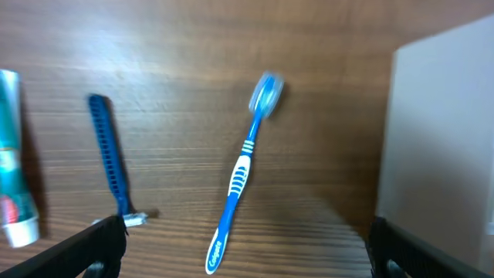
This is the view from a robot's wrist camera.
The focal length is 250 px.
Q1. If you stood in front of the camera looking at it, would the teal-and-white toothpaste tube at pixel (11, 154) be on your left?
A1. no

Q2. If one sentence says the blue razor at pixel (108, 158) is not left of centre and another says the blue razor at pixel (108, 158) is not right of centre, which sentence is wrong, the second or the first?
A2. the first

Q3. To place a caption next to the blue razor at pixel (108, 158) outside the gap between the blue razor at pixel (108, 158) and the gripper, should it sit to the right or left of the blue razor at pixel (108, 158)?
A3. left

